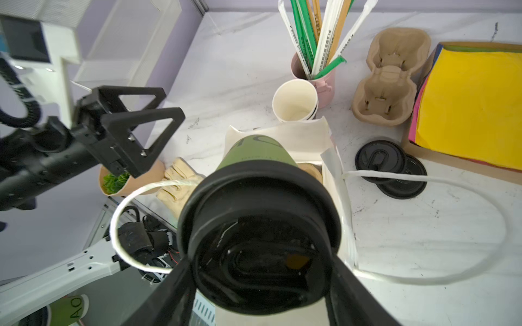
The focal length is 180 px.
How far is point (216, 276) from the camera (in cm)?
8.4
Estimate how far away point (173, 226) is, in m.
0.537
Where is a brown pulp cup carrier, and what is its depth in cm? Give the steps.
Pixel: (383, 101)
Opposite edges: (377, 124), (404, 28)
Span in pixels = sqrt((404 - 377)**2 + (124 - 28)**2) = 100 px
True span ~ 21.3 cm
Depth = focal length * true span / span in pixels = 180 * 21.3 / 100 = 38.3 cm
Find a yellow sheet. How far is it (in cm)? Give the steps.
Pixel: (470, 113)
Opposite edges: (468, 158), (473, 52)
Span in pixels = sqrt((473 - 468)**2 + (158 - 52)**2) = 106 px
True span ~ 19.1 cm
Depth = focal length * true span / span in pixels = 180 * 19.1 / 106 = 32.4 cm
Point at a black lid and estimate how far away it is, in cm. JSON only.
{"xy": [401, 189], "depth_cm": 35.6}
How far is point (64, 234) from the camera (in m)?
0.601
